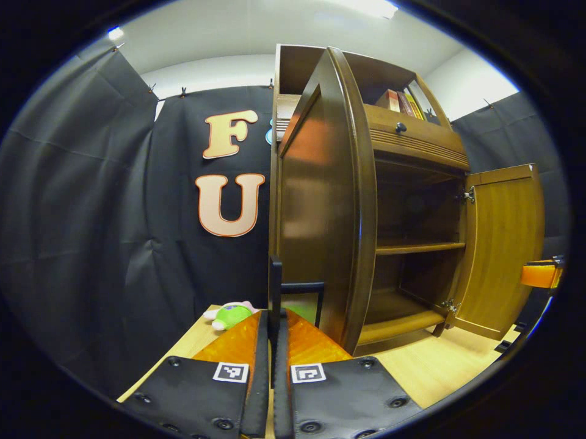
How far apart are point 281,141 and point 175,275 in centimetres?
88.3

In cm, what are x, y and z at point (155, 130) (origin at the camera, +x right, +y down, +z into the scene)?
(-74.0, -57.1, 77.8)

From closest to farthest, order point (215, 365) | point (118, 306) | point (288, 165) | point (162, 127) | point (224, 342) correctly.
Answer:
point (215, 365)
point (224, 342)
point (288, 165)
point (118, 306)
point (162, 127)

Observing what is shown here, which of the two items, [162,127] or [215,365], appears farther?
[162,127]

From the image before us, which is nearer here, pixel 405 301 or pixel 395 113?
pixel 395 113

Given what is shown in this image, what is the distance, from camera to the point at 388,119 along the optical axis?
38.5 cm

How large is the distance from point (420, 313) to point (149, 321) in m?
1.119

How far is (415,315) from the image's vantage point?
0.482 meters

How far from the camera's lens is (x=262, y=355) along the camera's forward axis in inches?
2.92

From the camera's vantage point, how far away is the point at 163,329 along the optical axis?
2.180 feet

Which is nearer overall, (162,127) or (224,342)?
(224,342)

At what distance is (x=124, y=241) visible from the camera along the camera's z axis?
0.573m

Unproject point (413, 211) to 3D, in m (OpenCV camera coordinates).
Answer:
(0.496, -0.040, 0.693)

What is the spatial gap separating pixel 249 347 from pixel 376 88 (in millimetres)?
1073

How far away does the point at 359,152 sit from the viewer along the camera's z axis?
125mm

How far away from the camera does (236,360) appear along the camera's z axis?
0.068 meters

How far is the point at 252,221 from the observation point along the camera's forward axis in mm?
821

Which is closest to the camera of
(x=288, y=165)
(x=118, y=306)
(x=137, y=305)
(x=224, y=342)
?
(x=224, y=342)

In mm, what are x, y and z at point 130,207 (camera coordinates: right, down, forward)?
(-695, -66, 629)

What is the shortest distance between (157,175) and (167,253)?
44.9 cm

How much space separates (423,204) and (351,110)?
67.8 cm

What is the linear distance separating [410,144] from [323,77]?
341mm

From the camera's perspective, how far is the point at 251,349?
8.0cm
